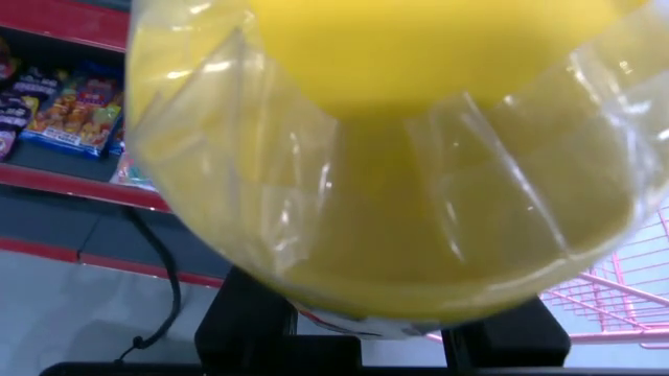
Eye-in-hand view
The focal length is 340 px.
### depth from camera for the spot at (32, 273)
Around 102.0 centimetres.

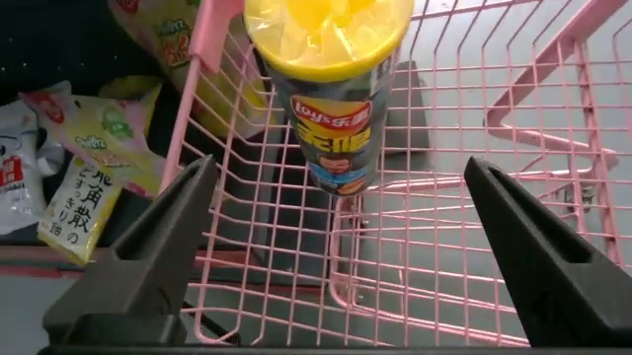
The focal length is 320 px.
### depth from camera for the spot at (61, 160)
Around 55.6 centimetres.

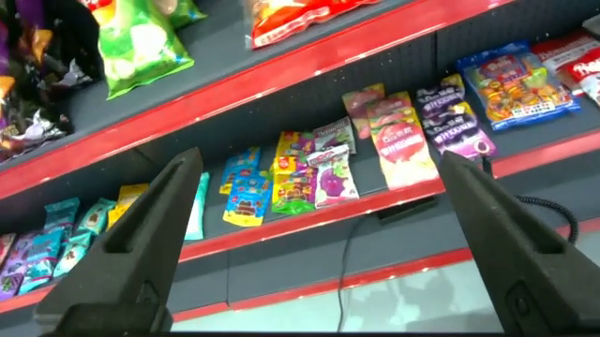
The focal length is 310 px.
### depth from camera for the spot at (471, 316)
Around 91.3 centimetres.

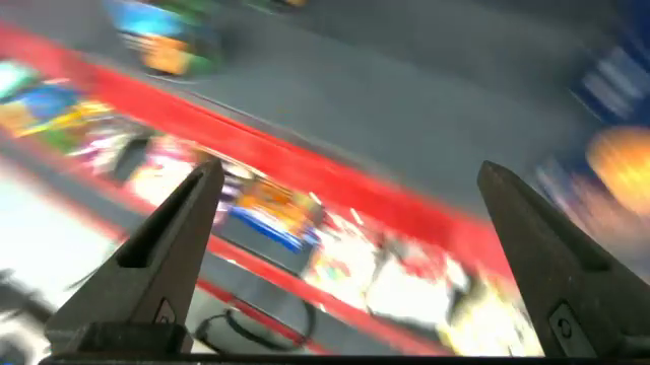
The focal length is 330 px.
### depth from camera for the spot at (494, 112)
Around 28.8 centimetres.

